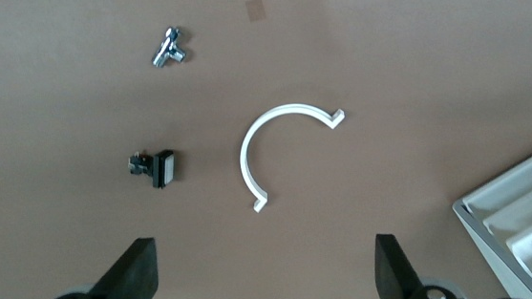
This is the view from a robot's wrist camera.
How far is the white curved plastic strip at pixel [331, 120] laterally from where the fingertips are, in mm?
68 mm to the right, more or less.
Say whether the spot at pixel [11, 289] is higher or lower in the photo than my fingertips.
In the photo, the spot at pixel [11, 289] appears lower than the fingertips.
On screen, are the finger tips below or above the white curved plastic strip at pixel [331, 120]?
In the picture, the finger tips are below the white curved plastic strip at pixel [331, 120].
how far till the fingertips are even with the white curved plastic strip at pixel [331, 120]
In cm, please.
Something like 37.4 cm.
